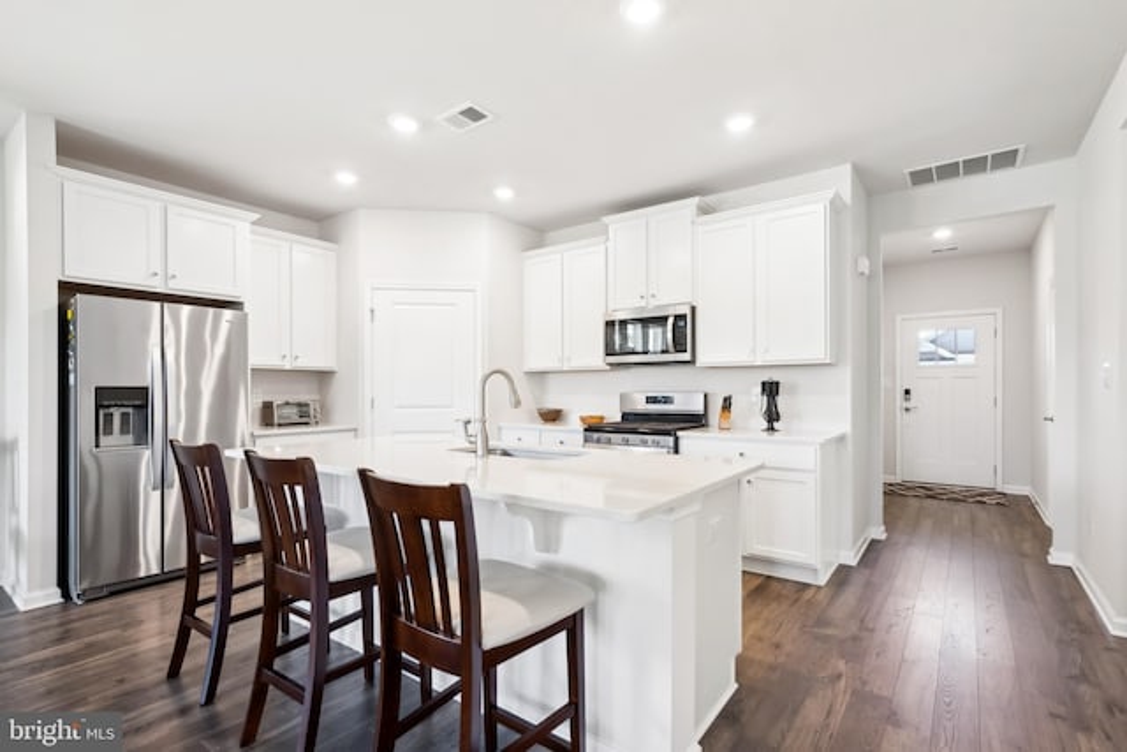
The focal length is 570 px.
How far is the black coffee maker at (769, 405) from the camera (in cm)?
396.5
